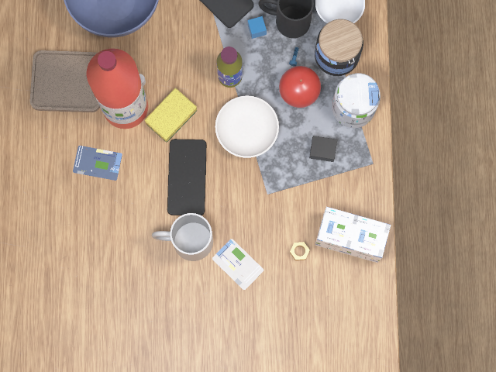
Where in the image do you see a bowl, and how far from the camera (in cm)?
[246, 126], 225.2 cm

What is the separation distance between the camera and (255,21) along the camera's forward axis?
89.14 inches

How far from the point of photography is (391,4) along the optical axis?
3225mm

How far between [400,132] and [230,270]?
1.090 meters

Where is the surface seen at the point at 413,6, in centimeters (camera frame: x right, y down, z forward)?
(45.1, -49.0, 322.4)

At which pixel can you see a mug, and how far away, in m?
(189, 236), 2.216 m

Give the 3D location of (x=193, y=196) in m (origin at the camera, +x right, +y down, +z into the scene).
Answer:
(-0.103, 0.020, 2.226)

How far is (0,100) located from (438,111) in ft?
4.385

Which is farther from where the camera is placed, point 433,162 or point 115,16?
point 433,162

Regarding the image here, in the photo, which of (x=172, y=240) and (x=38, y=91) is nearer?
(x=172, y=240)

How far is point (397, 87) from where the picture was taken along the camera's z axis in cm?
318.2

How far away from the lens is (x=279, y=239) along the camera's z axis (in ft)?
7.282

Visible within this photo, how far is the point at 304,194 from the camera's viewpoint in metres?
2.235

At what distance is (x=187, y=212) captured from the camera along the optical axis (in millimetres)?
2220

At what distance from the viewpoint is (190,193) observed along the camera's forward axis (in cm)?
222.7

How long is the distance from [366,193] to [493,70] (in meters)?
1.100

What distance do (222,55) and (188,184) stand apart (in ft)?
0.854

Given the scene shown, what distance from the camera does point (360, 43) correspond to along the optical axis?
7.163 ft

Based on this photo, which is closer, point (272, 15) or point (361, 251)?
point (361, 251)
